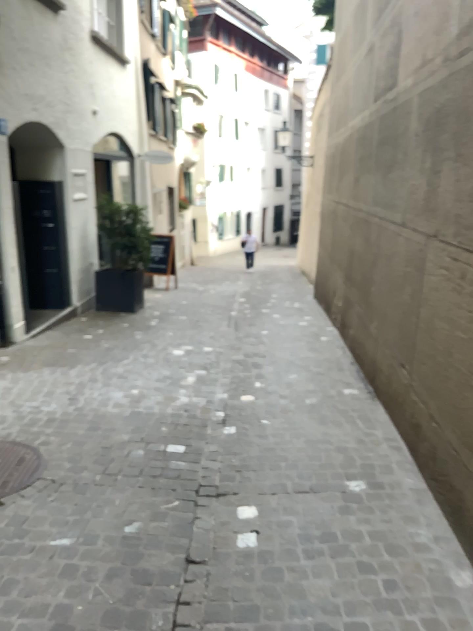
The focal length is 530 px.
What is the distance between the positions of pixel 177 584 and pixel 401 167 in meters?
2.75

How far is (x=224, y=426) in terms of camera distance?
3.63 metres

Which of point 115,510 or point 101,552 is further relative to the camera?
point 115,510

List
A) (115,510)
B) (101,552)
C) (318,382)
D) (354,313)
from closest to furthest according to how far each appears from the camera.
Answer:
1. (101,552)
2. (115,510)
3. (318,382)
4. (354,313)

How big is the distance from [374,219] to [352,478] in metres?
2.18

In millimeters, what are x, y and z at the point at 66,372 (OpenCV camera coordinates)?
(-1462, 550, 4590)

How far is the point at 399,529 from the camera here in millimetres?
2414

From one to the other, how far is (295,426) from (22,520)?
5.96 ft

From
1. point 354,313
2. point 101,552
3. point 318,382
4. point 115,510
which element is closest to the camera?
point 101,552

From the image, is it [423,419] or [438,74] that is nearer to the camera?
[423,419]

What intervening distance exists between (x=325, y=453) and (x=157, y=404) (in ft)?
4.54

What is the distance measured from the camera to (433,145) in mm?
2861

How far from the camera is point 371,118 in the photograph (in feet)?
14.3

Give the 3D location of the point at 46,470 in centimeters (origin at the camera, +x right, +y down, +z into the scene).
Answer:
(-106, 91, 298)

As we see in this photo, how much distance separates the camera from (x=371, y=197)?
14.2 feet

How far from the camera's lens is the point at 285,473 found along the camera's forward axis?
2.99 metres

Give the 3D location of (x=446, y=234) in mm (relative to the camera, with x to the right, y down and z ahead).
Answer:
(1038, -367, 2617)

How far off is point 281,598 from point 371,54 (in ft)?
13.9

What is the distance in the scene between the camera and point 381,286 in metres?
3.82

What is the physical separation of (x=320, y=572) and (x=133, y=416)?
76.6 inches

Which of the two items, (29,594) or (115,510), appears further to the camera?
(115,510)

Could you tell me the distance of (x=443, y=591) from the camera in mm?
2027

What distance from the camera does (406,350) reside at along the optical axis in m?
3.34
